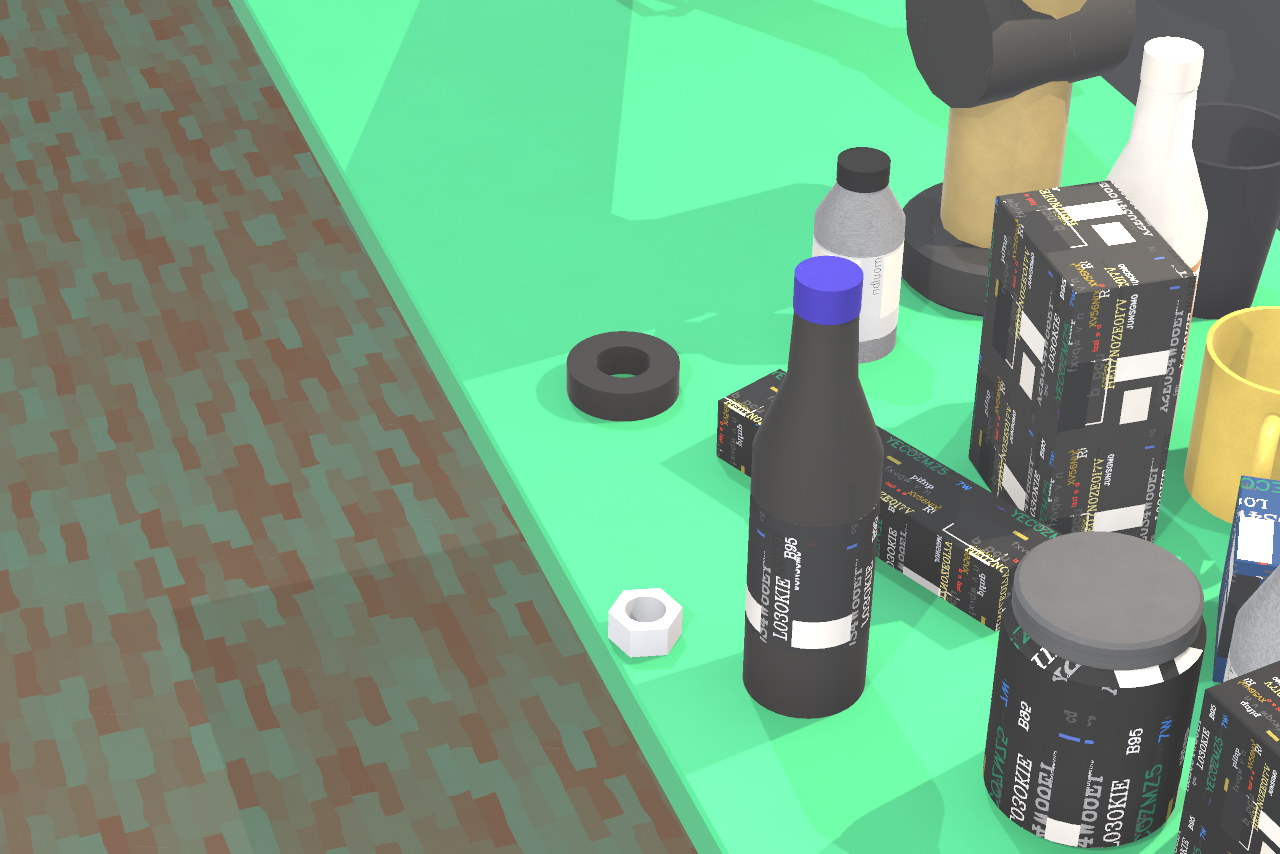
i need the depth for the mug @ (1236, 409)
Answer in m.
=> Somewhere near 1.27 m.
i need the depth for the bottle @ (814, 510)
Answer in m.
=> Somewhere near 1.10 m.
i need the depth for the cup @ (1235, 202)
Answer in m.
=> Somewhere near 1.41 m.
